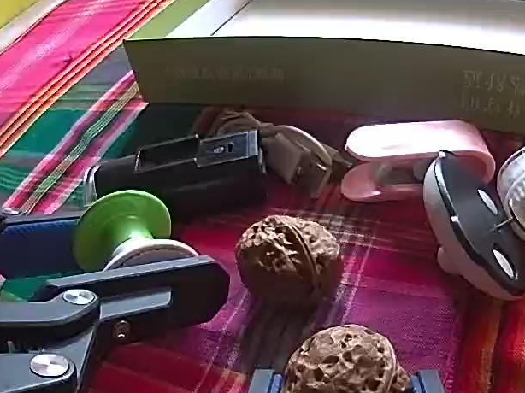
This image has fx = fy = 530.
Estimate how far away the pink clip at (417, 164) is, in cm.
17.2
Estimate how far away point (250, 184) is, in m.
0.173
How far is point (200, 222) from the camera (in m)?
0.180
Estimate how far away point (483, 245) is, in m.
0.127
